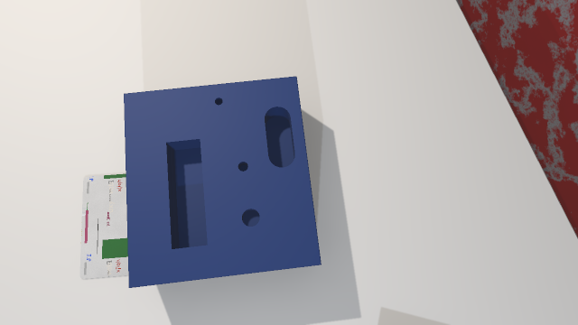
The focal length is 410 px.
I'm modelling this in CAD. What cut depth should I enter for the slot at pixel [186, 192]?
2.3 cm
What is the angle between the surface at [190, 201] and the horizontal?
0 deg
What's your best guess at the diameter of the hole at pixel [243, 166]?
0.7 cm
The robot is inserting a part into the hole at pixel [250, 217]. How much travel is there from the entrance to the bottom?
0.8 cm
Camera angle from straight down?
13 deg
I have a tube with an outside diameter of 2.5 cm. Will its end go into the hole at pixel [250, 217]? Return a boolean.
False
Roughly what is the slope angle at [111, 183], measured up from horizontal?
0 deg
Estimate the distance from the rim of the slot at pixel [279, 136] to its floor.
2.1 cm
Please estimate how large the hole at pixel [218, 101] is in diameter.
0.6 cm
